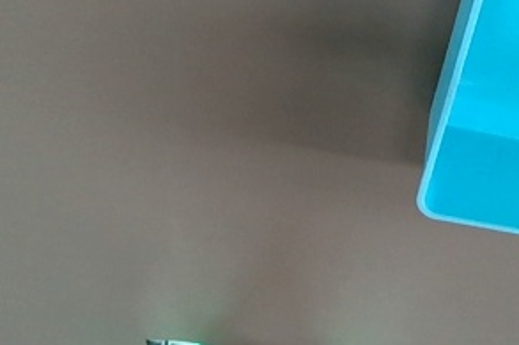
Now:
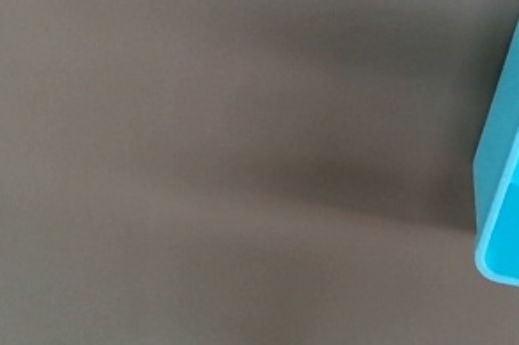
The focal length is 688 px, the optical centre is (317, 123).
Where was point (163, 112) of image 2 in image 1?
[171, 79]
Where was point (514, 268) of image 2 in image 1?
[452, 208]
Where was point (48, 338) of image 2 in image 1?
[94, 257]
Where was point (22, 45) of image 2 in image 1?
[50, 28]
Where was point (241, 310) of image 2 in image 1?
[247, 232]
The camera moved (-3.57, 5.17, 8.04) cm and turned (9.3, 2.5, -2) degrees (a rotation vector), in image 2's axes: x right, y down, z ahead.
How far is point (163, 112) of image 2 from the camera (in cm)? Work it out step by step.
Match in image 1: (171, 79)
Lens distortion: small
Corrected for the turn = (171, 79) rotated by (-9.3, -2.5, 2) degrees = (139, 185)
Parallax in y = 185 - 112 = 73 px
Pixels from centre = 185 - 123 = 62 px
Depth = (focal length * move down - pixels from centre * move ahead) / parallax = (688 * 5.17 - 62 * 8.04) / 73 = (3556.96 - 498.48) / 73 = 3058.48 / 73 = 41.9 cm
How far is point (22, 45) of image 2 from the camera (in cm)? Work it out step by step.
Match in image 1: (50, 28)
Lens distortion: small
Corrected for the turn = (50, 28) rotated by (-9.3, -2.5, 2) degrees = (19, 130)
Parallax in y = 130 - 45 = 85 px
Pixels from centre = 130 - 123 = 7 px
Depth = (focal length * move down - pixels from centre * move ahead) / parallax = (688 * 5.17 - 7 * 8.04) / 85 = (3556.96 - 56.28) / 85 = 3500.68 / 85 = 41.2 cm
